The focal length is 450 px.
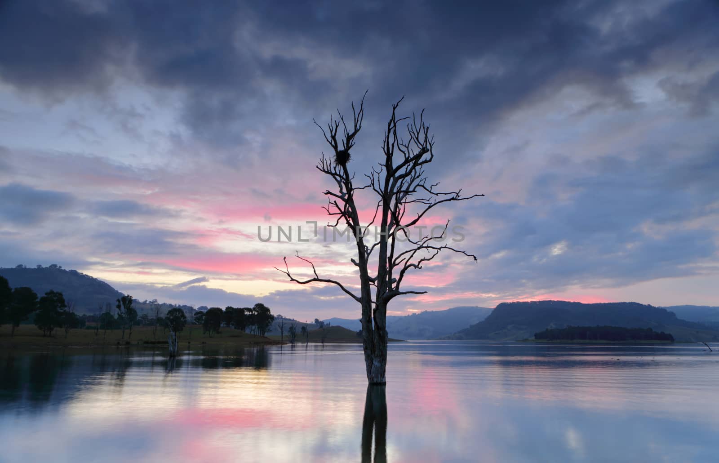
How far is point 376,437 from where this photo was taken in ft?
42.4

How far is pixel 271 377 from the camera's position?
106 ft

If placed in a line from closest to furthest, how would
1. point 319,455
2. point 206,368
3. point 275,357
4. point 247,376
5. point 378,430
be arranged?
point 319,455
point 378,430
point 247,376
point 206,368
point 275,357

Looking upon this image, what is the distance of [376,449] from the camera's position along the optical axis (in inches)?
455

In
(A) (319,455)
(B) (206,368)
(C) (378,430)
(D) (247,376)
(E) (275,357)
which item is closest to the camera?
(A) (319,455)

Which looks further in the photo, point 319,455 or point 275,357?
point 275,357

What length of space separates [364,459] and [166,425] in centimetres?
733

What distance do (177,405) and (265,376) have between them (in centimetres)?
1501

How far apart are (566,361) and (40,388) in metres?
61.3

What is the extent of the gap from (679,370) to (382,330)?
3781cm

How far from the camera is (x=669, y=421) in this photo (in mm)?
16641

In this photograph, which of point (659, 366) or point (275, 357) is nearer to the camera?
point (659, 366)

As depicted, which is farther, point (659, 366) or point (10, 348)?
point (10, 348)

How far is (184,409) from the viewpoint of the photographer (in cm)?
1750

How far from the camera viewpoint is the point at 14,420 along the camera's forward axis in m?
14.5

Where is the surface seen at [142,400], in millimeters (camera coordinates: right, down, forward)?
(-9529, 7400, 19531)

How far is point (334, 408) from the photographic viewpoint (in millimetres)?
18297

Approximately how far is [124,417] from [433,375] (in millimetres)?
26452

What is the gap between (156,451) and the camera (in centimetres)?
1111

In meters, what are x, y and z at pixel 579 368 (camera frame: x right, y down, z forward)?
(23.46, 14.57, 47.41)

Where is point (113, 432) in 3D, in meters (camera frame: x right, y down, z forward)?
(-7.34, 6.01, 13.31)

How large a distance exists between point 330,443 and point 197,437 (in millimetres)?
3886

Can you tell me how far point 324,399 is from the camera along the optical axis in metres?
20.9
